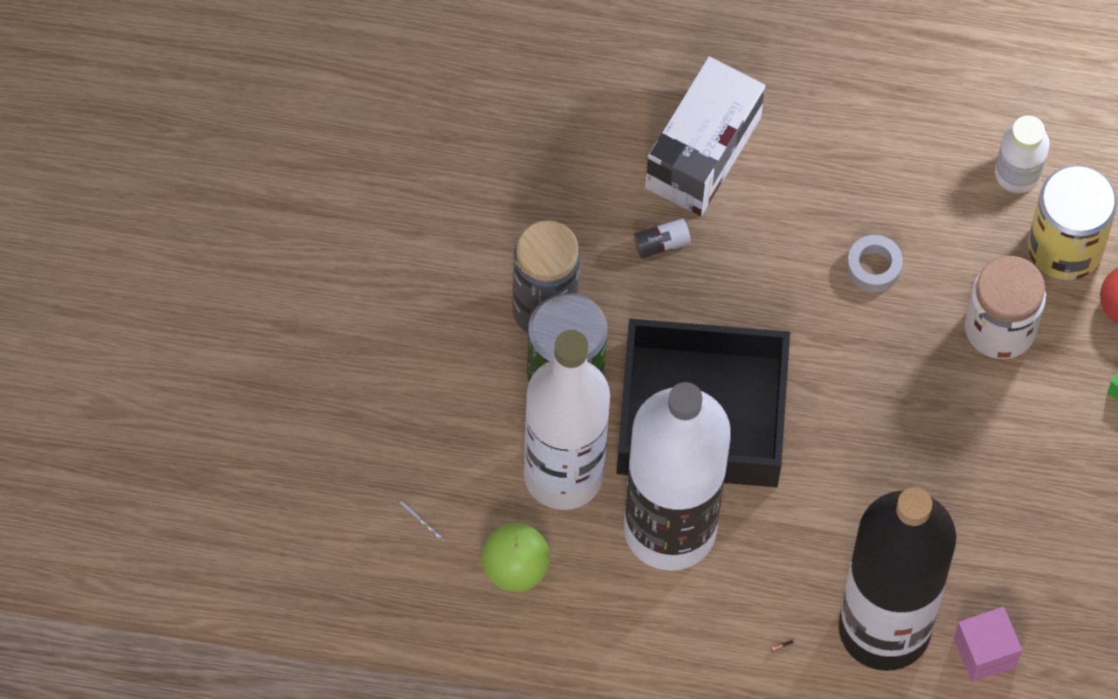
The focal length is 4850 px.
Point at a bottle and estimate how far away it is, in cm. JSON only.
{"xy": [1022, 155], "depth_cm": 465.2}
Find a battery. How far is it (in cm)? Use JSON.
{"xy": [662, 238], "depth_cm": 466.1}
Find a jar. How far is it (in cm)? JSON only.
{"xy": [543, 267], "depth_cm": 451.6}
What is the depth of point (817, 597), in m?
4.544
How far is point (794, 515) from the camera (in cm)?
457.7
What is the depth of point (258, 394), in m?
4.614
